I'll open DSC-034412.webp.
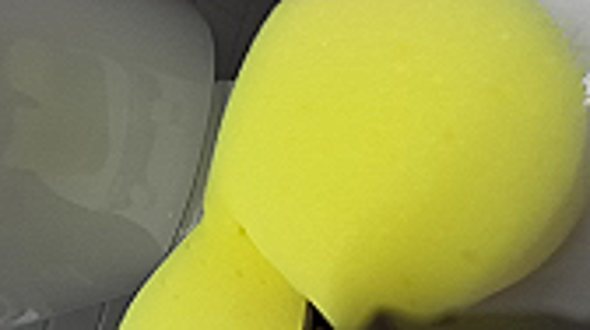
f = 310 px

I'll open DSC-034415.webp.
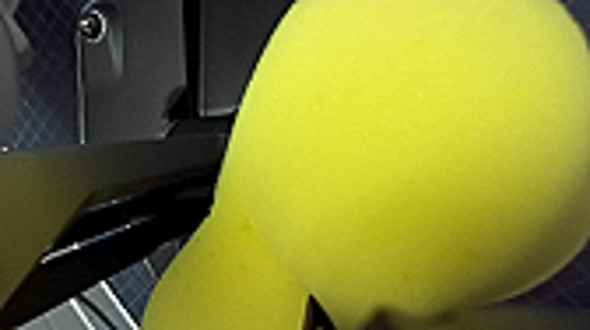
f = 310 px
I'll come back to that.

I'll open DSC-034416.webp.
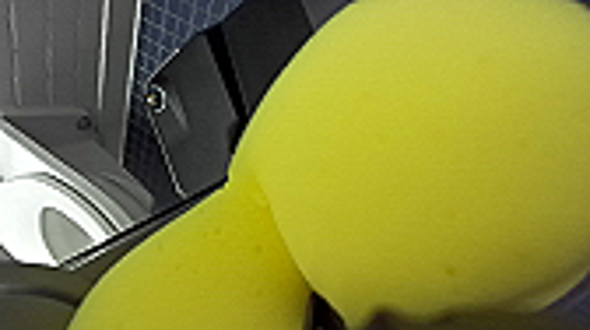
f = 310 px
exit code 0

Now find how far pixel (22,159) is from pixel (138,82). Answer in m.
Estimated: 0.432 m.
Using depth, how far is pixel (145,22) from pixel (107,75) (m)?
The distance is about 0.215 m.
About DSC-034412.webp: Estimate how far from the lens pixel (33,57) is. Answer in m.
It's 0.205 m away.
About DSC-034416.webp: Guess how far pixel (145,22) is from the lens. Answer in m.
The depth is 0.954 m.
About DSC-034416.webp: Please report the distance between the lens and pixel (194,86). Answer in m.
It's 0.608 m away.
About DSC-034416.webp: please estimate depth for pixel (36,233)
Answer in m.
That's 0.777 m.
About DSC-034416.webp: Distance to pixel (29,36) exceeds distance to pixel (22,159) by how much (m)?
It's 0.110 m deeper.
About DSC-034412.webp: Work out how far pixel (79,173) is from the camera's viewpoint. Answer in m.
Somewhere near 0.240 m.
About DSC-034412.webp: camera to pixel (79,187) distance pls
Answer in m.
The camera is 0.243 m from pixel (79,187).
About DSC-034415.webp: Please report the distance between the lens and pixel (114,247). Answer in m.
The camera is 0.176 m from pixel (114,247).
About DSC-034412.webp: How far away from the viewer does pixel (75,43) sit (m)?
I'd say 0.220 m.
